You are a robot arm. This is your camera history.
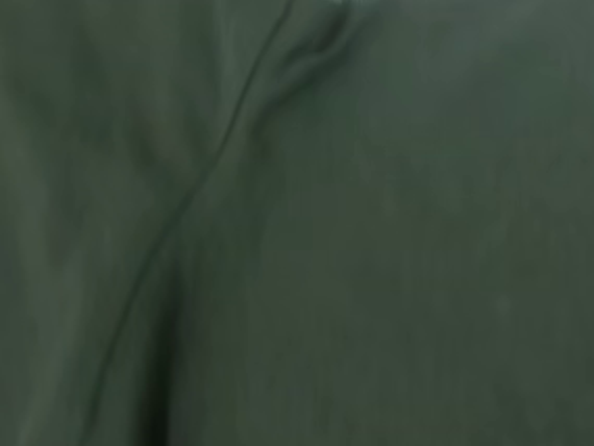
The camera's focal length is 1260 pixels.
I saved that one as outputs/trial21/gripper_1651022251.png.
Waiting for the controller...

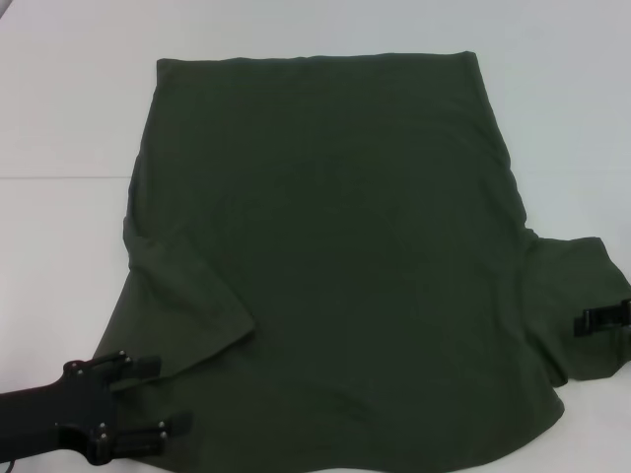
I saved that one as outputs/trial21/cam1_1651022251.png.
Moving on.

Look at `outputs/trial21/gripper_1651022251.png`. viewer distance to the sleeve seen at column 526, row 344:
23.0 centimetres
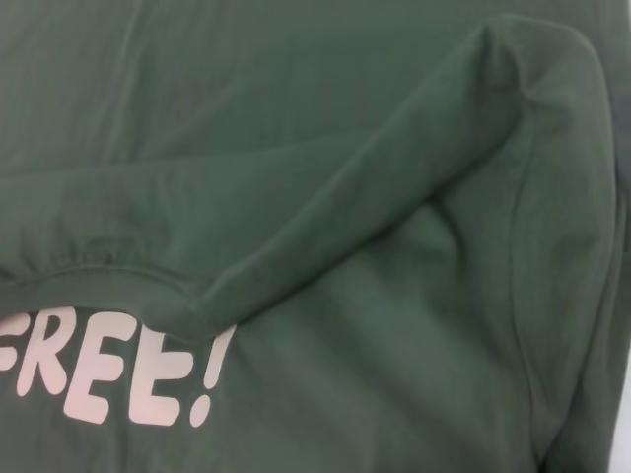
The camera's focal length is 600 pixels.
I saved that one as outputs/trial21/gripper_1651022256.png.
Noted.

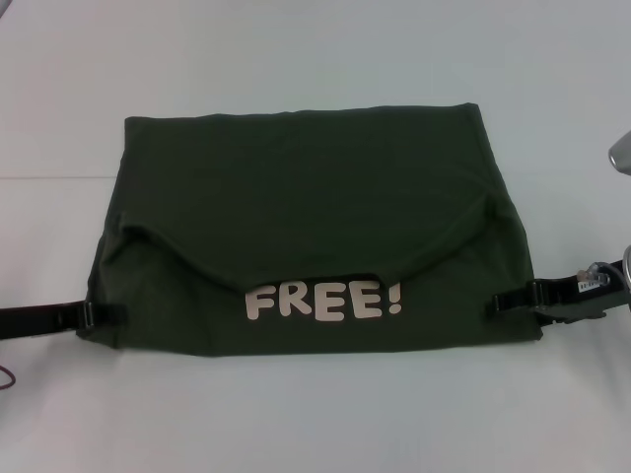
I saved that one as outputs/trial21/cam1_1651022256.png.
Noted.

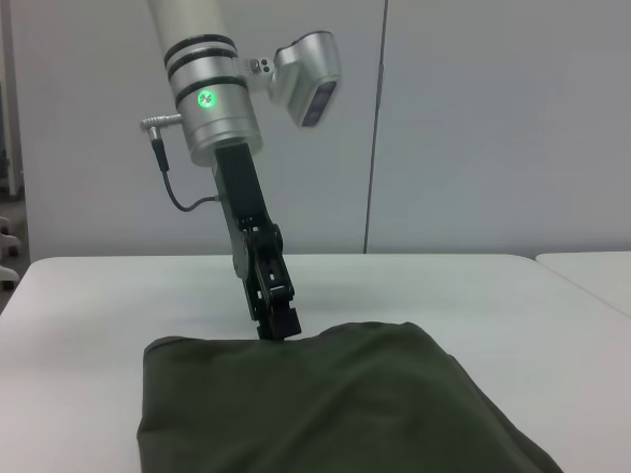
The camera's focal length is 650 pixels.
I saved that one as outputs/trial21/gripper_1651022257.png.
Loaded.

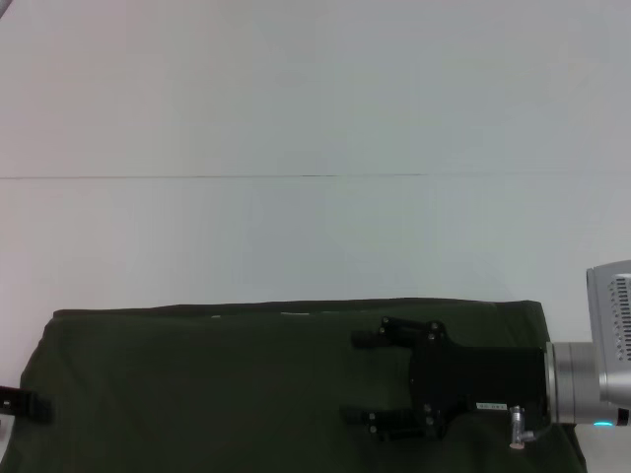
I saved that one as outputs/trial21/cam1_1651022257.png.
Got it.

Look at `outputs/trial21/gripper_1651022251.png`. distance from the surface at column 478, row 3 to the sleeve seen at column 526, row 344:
7.0 centimetres
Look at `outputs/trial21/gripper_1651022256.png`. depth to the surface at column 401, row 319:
23.5 centimetres
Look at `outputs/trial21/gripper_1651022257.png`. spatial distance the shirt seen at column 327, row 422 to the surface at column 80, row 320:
27.1 centimetres
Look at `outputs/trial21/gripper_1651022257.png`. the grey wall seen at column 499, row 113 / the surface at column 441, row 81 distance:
8.6 centimetres
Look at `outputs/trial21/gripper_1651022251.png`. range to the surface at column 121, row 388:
24.9 centimetres
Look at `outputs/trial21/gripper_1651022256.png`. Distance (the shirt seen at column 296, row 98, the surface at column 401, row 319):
13.0 centimetres
